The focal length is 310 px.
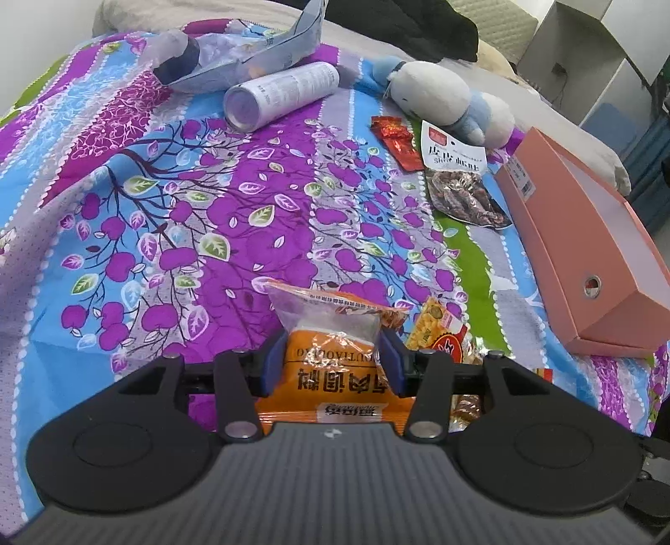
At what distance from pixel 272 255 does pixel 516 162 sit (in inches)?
15.65

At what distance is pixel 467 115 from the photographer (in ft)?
1.428

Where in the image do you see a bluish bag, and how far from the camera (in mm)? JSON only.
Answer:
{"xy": [251, 55], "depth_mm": 290}

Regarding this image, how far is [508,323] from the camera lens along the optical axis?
0.872 feet

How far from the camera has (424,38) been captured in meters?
0.659

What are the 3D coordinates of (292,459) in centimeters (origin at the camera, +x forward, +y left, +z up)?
(5.2, 0.8, -3.8)

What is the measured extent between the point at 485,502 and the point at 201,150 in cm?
31.7

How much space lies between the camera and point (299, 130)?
13.79 inches

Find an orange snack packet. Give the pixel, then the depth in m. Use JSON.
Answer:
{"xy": [331, 377], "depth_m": 0.128}

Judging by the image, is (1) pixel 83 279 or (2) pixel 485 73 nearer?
(1) pixel 83 279

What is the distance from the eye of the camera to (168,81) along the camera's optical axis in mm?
261

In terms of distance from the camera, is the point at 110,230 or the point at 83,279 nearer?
the point at 83,279

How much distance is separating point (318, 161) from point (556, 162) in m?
0.307

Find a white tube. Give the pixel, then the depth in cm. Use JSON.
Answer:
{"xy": [285, 92], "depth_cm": 32.6}

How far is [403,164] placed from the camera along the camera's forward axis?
1.218 ft

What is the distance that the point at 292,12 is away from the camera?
1.711 ft

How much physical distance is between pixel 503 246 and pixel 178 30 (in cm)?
46.0

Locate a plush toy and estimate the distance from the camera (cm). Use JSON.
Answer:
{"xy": [436, 97], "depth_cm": 40.7}

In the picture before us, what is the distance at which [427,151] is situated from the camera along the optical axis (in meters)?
0.409

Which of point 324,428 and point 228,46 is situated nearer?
point 324,428

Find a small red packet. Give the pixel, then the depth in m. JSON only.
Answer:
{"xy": [396, 138], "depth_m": 0.396}

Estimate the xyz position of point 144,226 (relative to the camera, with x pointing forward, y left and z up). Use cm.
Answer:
(20.1, 14.1, 2.8)
